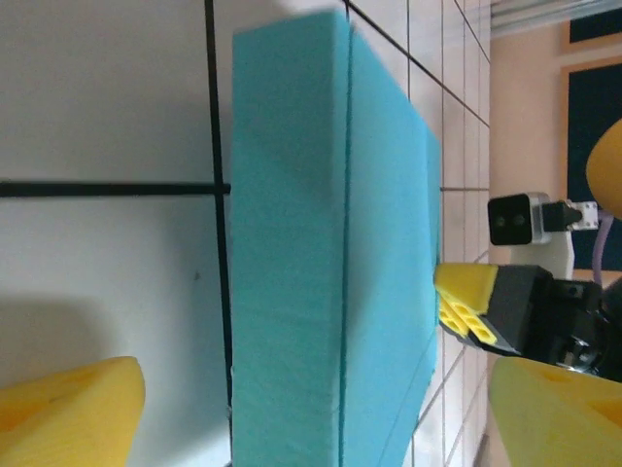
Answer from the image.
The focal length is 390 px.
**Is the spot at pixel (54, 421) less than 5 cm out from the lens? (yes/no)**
no

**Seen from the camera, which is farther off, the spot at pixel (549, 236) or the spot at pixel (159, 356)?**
the spot at pixel (549, 236)

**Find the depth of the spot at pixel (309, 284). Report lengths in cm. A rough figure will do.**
9 cm

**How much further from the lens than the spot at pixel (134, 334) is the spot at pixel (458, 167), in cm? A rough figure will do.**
33 cm

